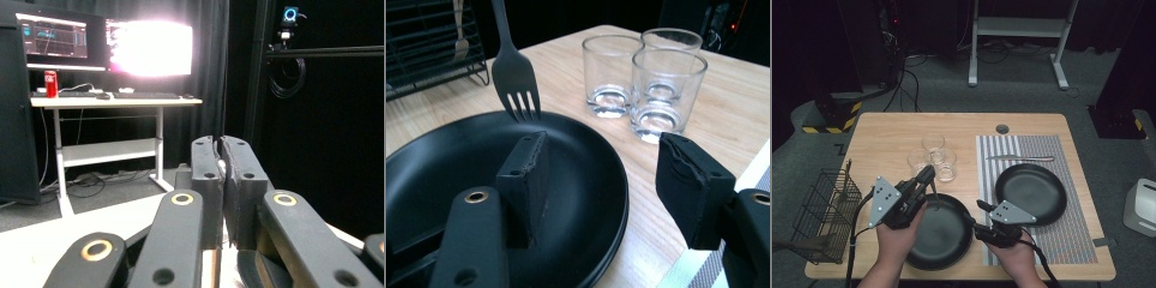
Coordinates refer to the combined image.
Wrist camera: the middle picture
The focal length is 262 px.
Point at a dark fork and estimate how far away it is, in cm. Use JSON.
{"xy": [514, 77], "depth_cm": 15.0}
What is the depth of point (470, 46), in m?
0.370
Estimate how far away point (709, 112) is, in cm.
33.9
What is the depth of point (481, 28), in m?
1.080
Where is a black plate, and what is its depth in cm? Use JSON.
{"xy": [418, 180], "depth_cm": 22.6}
